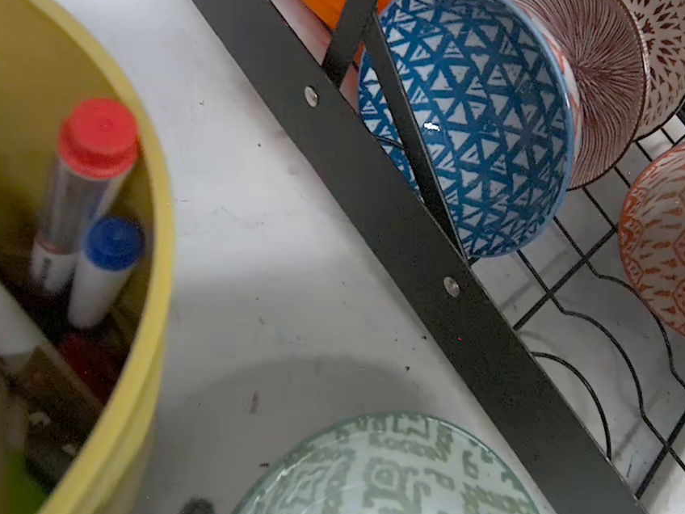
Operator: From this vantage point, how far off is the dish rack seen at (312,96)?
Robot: The dish rack seen at (312,96) sits about 231mm away.
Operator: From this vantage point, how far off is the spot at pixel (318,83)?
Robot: The spot at pixel (318,83) sits about 224mm away.
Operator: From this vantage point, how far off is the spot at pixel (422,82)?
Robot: The spot at pixel (422,82) sits about 251mm away.
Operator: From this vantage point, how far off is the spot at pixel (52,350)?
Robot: The spot at pixel (52,350) sits about 159mm away.
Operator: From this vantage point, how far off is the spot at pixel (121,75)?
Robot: The spot at pixel (121,75) sits about 101mm away.
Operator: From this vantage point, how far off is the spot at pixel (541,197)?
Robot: The spot at pixel (541,197) sits about 216mm away.
